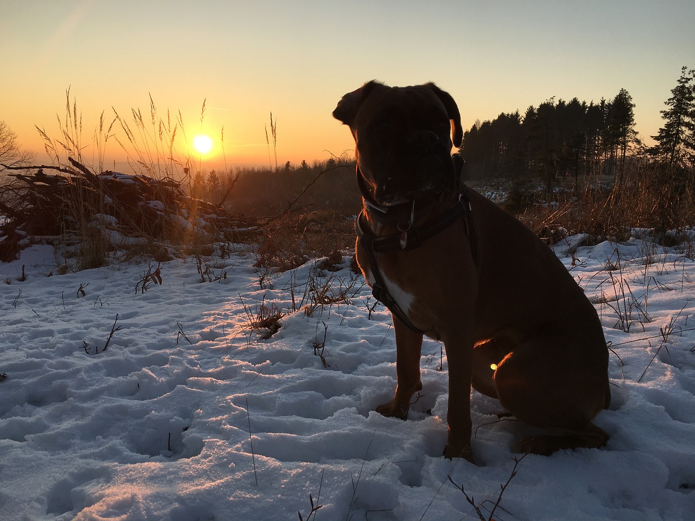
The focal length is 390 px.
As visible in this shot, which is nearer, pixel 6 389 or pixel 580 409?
pixel 580 409

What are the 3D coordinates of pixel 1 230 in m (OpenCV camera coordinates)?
(-6.15, -0.54, 6.94)

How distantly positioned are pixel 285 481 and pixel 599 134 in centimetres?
6768

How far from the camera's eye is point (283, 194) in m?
11.7

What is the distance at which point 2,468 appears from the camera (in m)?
1.63

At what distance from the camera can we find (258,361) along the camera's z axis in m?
2.88

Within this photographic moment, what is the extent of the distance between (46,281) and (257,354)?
430 cm

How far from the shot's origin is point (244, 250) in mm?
7406

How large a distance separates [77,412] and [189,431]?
2.32ft

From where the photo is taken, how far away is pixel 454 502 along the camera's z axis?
1.49 meters

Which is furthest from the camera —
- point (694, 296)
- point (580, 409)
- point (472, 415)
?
point (694, 296)

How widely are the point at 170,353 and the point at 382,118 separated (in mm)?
2304

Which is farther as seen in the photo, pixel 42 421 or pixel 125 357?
pixel 125 357

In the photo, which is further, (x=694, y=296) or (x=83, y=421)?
(x=694, y=296)

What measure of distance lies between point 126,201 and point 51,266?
6.04 ft

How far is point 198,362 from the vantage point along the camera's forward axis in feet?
9.33

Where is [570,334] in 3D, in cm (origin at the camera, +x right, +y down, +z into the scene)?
(112, 37, 196)

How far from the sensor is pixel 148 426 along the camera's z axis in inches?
80.2

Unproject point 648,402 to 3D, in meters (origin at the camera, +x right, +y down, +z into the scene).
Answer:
(1.63, 0.77, 2.12)

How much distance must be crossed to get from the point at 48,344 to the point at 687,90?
6195 centimetres

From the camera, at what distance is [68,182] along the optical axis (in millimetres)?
6934

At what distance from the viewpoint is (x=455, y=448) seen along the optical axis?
1839 mm

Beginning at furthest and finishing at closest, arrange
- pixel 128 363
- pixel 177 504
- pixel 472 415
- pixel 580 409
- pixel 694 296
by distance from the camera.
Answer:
pixel 694 296
pixel 128 363
pixel 472 415
pixel 580 409
pixel 177 504
